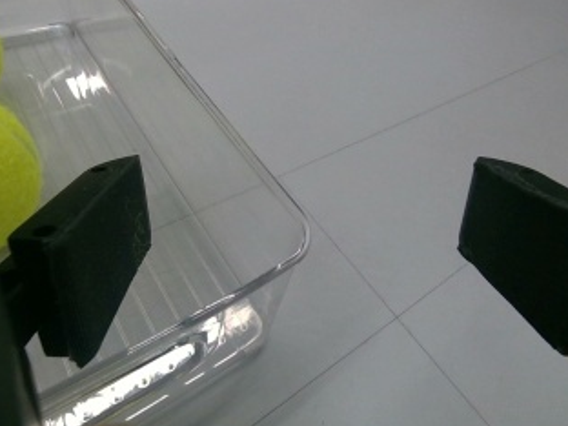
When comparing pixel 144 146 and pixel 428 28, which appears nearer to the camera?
pixel 144 146

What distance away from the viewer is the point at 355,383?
0.153 metres

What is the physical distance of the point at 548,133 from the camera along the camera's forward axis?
27.4 centimetres

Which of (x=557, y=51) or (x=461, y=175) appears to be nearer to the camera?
(x=461, y=175)

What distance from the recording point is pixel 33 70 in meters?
0.233

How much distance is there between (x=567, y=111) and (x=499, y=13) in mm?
142

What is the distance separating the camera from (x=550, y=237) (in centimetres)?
7.5

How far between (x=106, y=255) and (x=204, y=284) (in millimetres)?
89

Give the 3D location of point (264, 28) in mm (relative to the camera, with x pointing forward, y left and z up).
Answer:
(299, 15, 140)

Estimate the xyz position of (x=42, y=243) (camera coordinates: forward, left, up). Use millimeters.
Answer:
(64, 40, -5)

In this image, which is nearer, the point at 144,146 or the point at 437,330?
the point at 437,330

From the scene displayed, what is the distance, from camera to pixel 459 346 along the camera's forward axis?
0.169 m

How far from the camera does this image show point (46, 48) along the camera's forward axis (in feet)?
0.812

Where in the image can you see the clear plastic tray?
(286, 213)

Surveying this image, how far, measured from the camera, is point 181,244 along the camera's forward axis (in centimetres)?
17.7

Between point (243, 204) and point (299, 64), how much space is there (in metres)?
0.132

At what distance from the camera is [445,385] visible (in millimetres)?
159

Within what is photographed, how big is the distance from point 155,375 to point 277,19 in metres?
0.273
